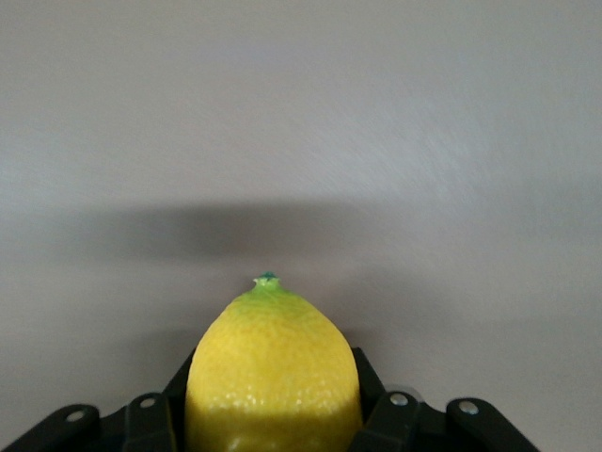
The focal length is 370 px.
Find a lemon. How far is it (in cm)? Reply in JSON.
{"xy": [273, 385], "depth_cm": 10.3}
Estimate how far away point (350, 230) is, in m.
0.180
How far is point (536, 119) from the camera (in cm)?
17.1
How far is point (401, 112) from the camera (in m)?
0.174
